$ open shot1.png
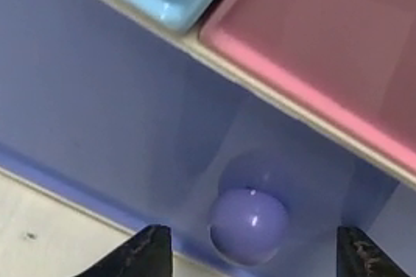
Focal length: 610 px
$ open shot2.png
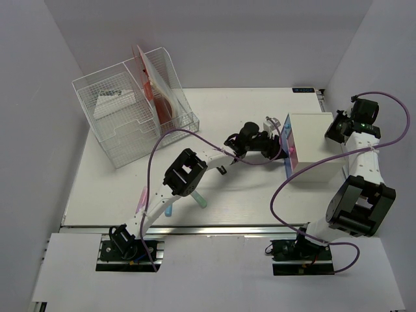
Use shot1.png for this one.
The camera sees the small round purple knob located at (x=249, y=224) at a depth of 14 cm.
